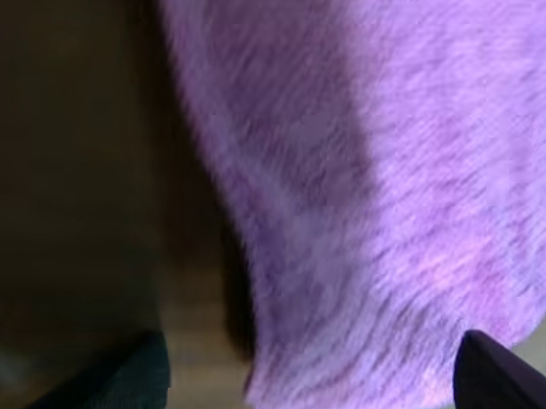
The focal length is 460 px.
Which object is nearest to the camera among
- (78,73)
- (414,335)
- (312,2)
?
(78,73)

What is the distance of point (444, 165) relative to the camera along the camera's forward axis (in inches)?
5.59

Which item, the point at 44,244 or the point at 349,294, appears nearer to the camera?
the point at 44,244

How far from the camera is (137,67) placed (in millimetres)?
88

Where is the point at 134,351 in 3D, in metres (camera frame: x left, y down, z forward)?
(0.025, 0.026, 0.085)

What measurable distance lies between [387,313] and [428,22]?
0.086 metres

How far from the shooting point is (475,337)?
0.086 m

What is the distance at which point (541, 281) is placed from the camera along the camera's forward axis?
0.685 feet

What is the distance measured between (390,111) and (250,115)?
0.044m

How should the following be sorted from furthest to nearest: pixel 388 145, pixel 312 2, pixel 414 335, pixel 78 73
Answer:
pixel 414 335 > pixel 388 145 > pixel 312 2 > pixel 78 73

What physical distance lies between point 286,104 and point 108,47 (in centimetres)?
4.0

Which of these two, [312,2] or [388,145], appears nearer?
[312,2]

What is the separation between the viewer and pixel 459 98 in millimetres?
143

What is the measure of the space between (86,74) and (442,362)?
14.7 cm

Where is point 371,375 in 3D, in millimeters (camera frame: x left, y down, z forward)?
(-30, 52, 139)

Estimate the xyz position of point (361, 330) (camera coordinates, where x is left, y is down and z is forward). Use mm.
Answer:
(-26, 36, 132)

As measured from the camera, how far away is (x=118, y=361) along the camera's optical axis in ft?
0.262

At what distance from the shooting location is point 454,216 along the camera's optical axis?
0.150 metres

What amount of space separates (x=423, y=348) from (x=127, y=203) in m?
0.110

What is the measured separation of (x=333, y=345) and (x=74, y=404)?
0.076 metres

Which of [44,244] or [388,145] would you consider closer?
[44,244]

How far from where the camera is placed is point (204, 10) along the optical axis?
3.54 inches

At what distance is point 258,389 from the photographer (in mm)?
118
